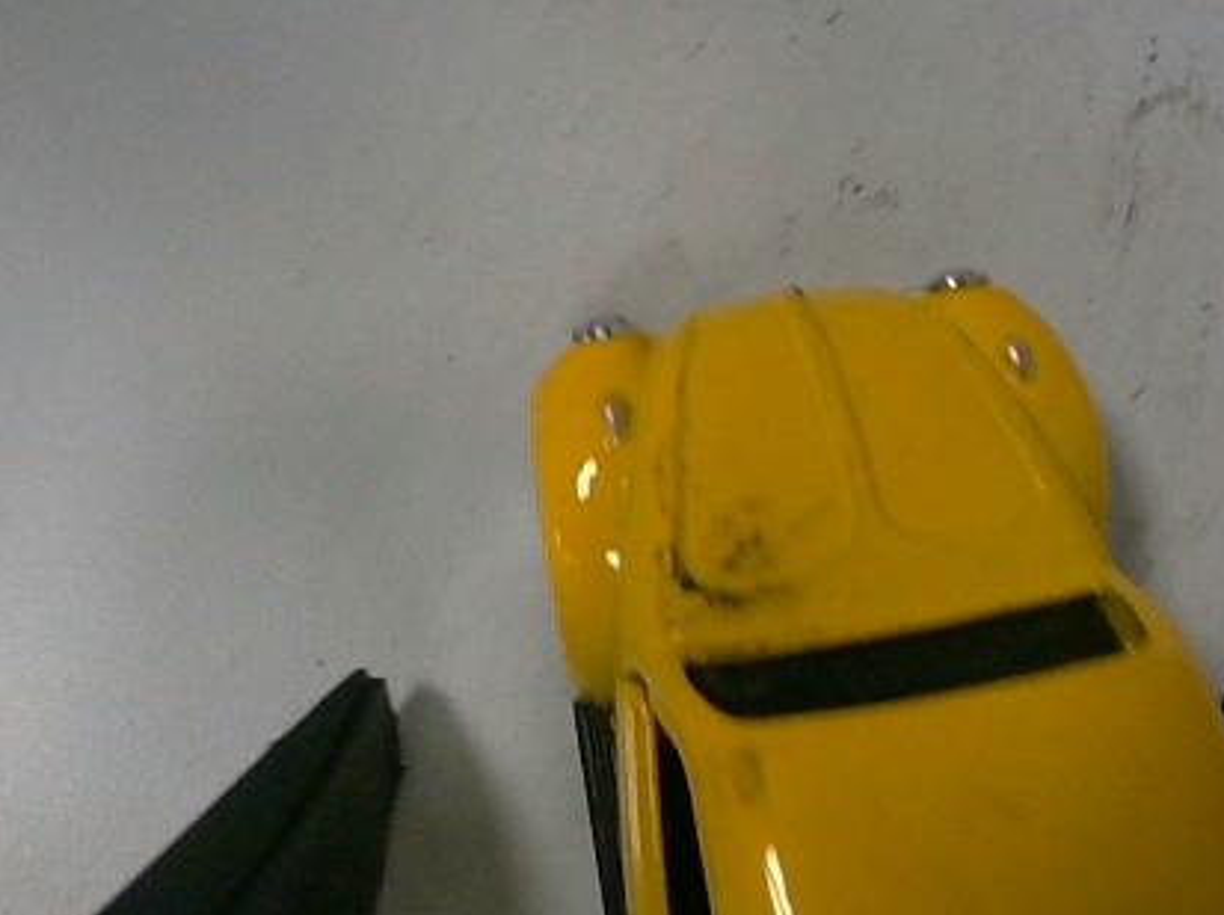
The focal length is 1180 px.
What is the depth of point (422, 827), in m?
0.102
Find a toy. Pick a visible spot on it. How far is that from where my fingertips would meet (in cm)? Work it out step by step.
Where the fingertips would meet: pixel (754, 696), depth ≈ 10.0 cm
Toy: pixel (940, 863), depth ≈ 7.2 cm
Ahead = object depth - fingertip depth = 7.2 - 10.0 = -2.8 cm
Right of the fingertips ≈ 0.9 cm
Down from the fingertips ≈ 0.4 cm
Straight-line distance = sqrt(ahead^2 + right^2 + down^2) = sqrt((-2.8)^2 + 0.9^2 + 0.4^2) = 3.0 cm
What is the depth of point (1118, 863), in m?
0.073
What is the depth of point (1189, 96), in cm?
13.8
